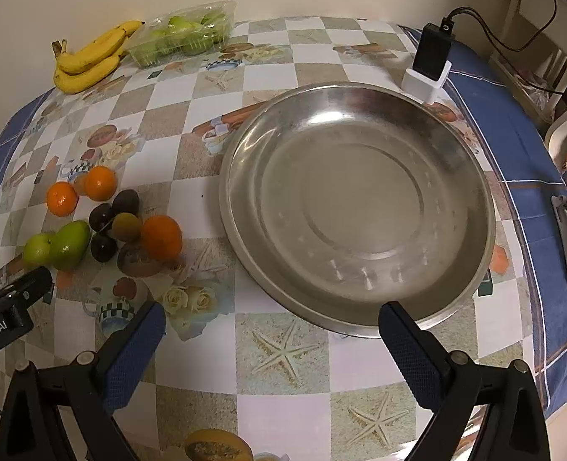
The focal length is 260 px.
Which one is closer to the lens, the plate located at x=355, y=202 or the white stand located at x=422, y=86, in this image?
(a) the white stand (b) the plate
(b) the plate

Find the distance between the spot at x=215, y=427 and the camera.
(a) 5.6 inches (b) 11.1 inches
(a) 5.6 inches

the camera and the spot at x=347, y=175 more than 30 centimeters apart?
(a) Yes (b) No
(b) No

